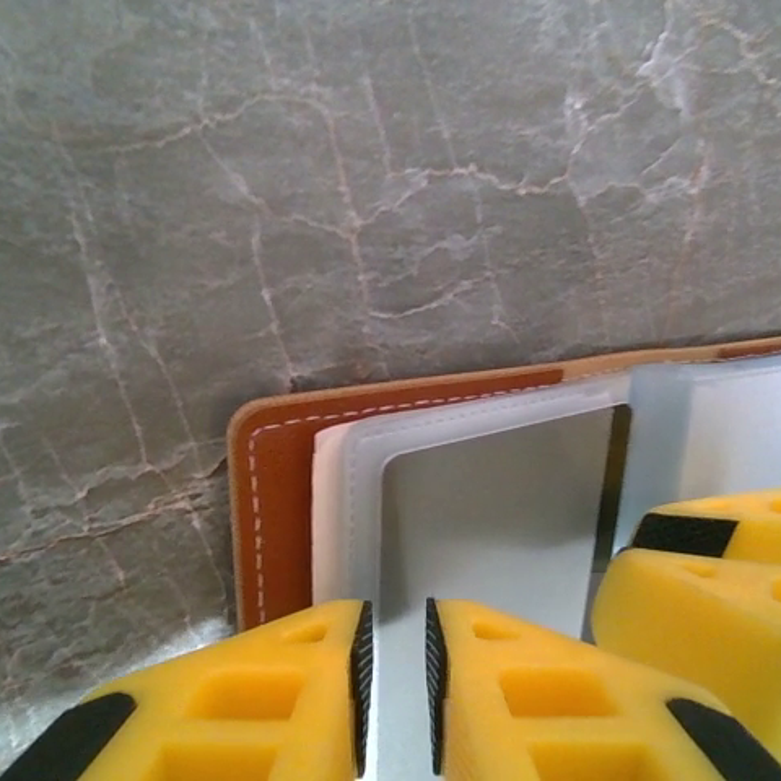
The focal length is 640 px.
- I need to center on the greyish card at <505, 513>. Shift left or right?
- Right
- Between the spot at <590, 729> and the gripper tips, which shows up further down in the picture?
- The spot at <590, 729>
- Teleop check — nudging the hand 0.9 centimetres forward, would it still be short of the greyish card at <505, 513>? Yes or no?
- Yes
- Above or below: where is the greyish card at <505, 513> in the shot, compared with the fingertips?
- Above
